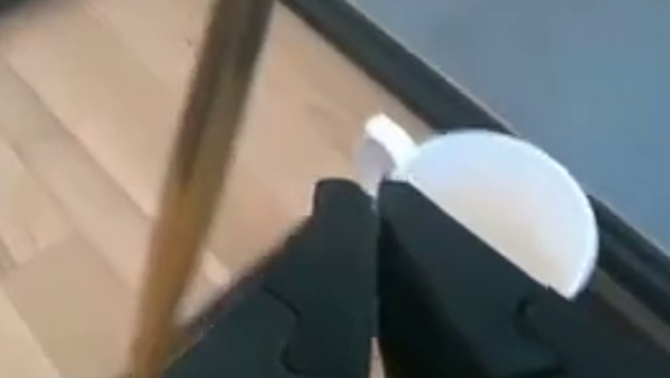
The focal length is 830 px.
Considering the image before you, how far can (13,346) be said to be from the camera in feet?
1.28

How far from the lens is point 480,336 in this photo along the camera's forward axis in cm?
6.9

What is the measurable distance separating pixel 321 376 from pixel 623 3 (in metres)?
1.92

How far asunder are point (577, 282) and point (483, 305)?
0.28m

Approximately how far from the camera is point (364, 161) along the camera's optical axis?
1.337 feet

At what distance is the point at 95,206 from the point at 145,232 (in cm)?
3.3

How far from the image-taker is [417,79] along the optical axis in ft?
1.60

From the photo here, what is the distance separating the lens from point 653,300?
0.42 meters

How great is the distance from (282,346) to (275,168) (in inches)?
15.56

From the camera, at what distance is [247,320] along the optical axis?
0.229ft

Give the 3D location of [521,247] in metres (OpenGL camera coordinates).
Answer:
(0.077, -0.023, -0.353)

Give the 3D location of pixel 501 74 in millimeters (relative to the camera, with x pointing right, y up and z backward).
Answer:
(337, 237, -1683)

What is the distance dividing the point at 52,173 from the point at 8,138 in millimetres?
38

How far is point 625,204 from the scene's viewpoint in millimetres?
1505

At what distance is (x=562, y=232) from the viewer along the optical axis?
1.151ft

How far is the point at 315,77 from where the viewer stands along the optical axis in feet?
1.64

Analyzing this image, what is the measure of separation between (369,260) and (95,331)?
34.0cm

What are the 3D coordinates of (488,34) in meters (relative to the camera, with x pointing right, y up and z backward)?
(0.326, 0.335, -1.753)
